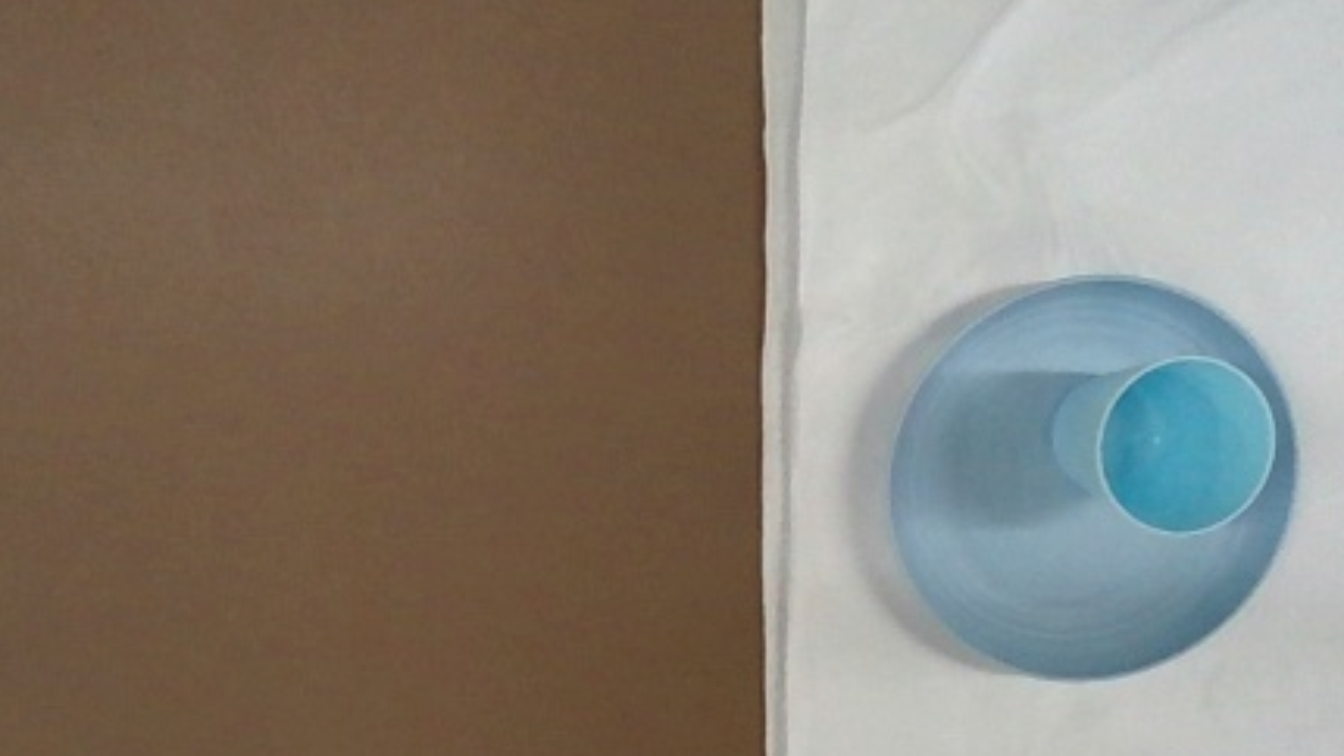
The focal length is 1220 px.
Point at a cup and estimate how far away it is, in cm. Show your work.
Position in the image: (1170, 442)
Opposite edges: (1162, 360), (1162, 532)
Apparent size = 532 - 360 = 172 px
Real size ≈ 8.1 cm
Depth = focal length * real size / apparent size = 1220 * 8.1 / 172 = 57.5 cm
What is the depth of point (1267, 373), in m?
0.59
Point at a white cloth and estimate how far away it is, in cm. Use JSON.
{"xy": [1267, 76], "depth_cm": 56.3}
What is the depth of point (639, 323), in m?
0.59
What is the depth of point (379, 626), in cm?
62.7
